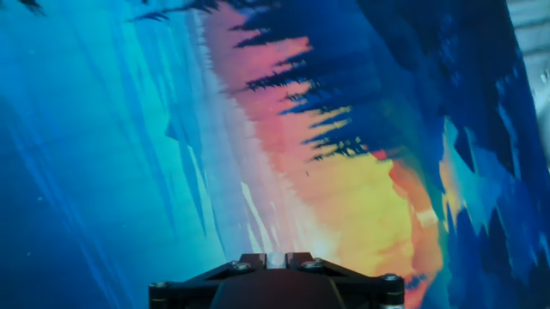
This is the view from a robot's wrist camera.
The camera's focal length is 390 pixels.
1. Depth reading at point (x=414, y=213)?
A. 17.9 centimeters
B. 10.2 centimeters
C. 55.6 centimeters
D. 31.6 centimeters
C.
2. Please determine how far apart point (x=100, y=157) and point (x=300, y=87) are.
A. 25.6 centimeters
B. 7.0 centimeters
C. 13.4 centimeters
A.
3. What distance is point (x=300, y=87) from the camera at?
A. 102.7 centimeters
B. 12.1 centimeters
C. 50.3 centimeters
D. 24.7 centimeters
C.
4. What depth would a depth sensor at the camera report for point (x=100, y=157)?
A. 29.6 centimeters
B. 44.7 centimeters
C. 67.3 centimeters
B.
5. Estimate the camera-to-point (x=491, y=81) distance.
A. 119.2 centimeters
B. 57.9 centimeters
B.
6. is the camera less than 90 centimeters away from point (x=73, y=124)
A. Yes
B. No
A.
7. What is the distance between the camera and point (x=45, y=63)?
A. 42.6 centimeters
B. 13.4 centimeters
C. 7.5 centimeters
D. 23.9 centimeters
A.
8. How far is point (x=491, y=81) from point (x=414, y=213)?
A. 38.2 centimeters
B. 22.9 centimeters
B.
